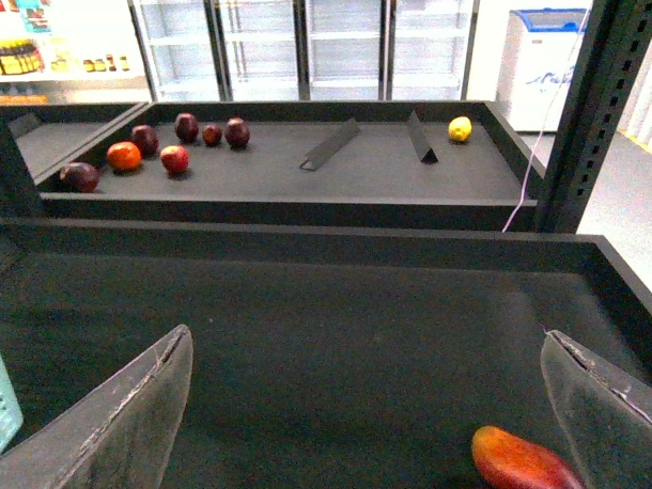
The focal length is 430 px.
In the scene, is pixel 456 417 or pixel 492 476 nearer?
pixel 492 476

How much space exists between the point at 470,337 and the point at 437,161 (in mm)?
647

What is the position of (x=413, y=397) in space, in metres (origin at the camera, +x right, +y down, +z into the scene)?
(0.115, 0.202, 0.555)

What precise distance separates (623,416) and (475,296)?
0.682m

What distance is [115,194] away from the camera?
0.943 m

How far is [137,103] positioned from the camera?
1530mm

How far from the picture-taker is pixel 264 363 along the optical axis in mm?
612

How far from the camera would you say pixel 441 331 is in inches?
25.79

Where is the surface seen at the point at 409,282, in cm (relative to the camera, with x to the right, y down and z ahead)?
(15.0, 6.8, 75.7)

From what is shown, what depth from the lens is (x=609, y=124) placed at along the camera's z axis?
64.3cm

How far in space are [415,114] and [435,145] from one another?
19.8cm

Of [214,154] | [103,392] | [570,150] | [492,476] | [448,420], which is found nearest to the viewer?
[103,392]

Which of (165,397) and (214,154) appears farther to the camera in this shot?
(214,154)

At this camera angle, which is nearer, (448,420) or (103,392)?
(103,392)

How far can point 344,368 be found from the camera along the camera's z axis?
1.970 ft

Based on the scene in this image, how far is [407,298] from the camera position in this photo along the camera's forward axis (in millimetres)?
721

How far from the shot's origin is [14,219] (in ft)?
2.791

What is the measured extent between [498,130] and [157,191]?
37.90 inches

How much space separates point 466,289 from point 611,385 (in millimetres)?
688

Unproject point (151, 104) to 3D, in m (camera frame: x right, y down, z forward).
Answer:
(-0.615, -0.495, 1.504)

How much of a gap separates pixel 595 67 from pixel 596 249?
293mm

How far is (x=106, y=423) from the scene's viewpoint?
68mm

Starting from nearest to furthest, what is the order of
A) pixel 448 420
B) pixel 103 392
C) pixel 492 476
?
pixel 103 392
pixel 492 476
pixel 448 420
